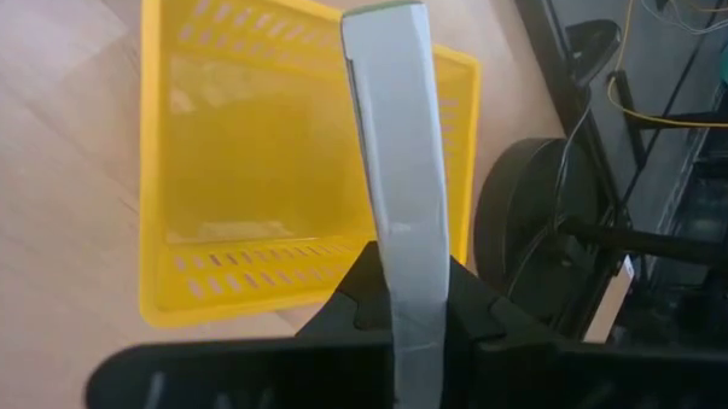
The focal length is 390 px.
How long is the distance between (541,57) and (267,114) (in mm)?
253

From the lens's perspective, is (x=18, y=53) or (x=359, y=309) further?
(x=18, y=53)

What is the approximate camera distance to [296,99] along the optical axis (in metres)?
0.202

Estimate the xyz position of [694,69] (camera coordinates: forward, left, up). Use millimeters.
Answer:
(3328, -2867, 1171)

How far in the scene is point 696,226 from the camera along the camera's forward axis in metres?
3.167

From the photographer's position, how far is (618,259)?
16.84 inches

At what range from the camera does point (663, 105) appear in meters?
2.979

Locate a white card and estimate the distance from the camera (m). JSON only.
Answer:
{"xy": [402, 202], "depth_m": 0.071}

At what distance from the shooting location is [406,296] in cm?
7.5

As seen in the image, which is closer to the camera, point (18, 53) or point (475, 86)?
point (18, 53)

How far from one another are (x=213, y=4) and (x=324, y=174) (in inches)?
4.11

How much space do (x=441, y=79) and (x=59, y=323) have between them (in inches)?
7.76

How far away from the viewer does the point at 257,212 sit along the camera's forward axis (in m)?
0.197

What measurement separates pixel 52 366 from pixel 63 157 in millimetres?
82

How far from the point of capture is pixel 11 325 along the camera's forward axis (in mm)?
147

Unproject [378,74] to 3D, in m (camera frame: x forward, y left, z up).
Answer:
(0.065, -0.002, 0.022)

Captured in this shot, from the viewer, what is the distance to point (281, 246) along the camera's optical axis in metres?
0.200

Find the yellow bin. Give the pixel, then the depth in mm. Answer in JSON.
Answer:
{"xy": [228, 165], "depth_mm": 186}

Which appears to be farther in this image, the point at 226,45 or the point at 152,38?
the point at 226,45
